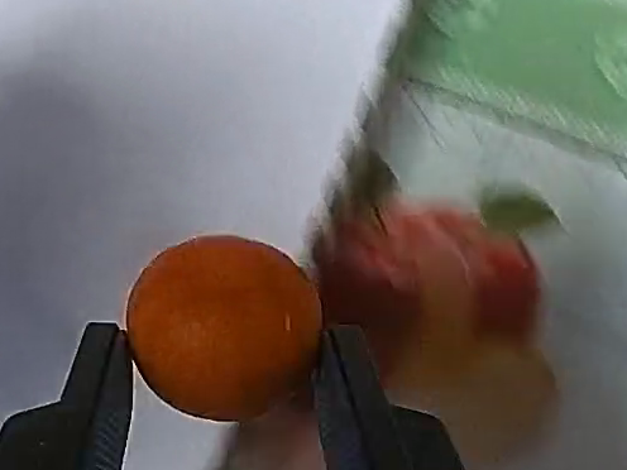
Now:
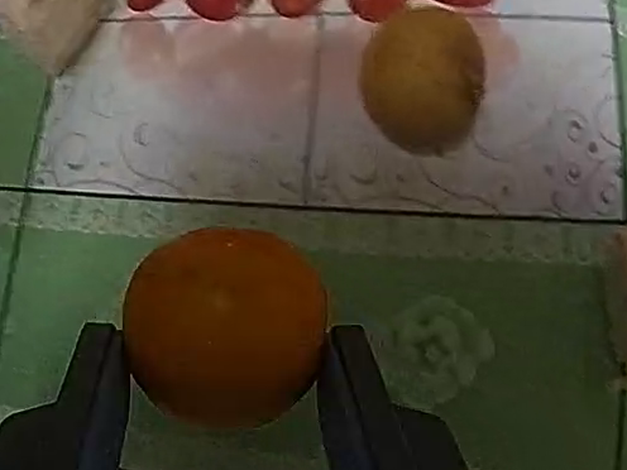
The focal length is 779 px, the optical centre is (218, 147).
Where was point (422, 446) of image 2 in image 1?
on the gripper
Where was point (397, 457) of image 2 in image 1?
on the gripper
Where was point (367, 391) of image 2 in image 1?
on the gripper
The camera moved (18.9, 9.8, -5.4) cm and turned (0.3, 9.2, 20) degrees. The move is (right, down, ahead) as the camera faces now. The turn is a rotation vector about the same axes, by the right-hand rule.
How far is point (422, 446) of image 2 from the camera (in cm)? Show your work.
Same point in image 1: it moves with the camera, so can't triangulate
Depth ≈ 8.6 cm
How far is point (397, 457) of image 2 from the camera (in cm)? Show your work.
Same point in image 1: it moves with the camera, so can't triangulate
Depth ≈ 8.3 cm
